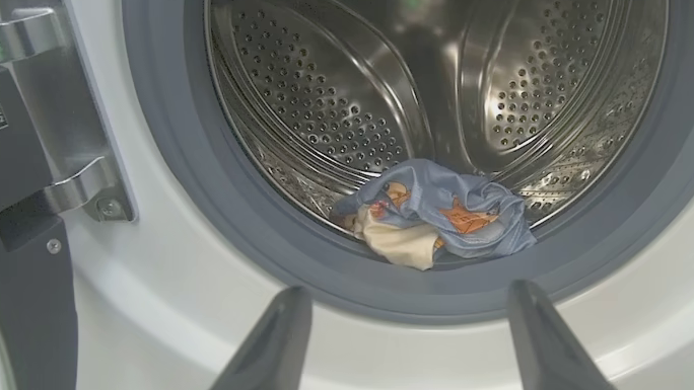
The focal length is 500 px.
Determine the distance from point (531, 42) to point (327, 267). Give it in centimeters. Return JSON.
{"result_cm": 40.6}

Quick check: how far is point (326, 368) from point (401, 311) in centimeters? Return JSON.
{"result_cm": 7.4}

camera-to-point (531, 42) minus camera-to-point (326, 368) in centimeters? Return JSON.
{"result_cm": 21.3}

how far away is point (255, 245) from point (607, 258)
Give it in centimeters. Return JSON.
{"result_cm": 22.9}

Find the depth of point (401, 311). Give it in centimeters. Return JSON.
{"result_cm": 33.6}

Looking at this photo, what's the depth of point (255, 245) in centimeters? Return JSON.
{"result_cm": 32.1}

How far off is point (607, 258) from whoever took this picture in centimeters? Return JSON.
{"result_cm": 30.0}

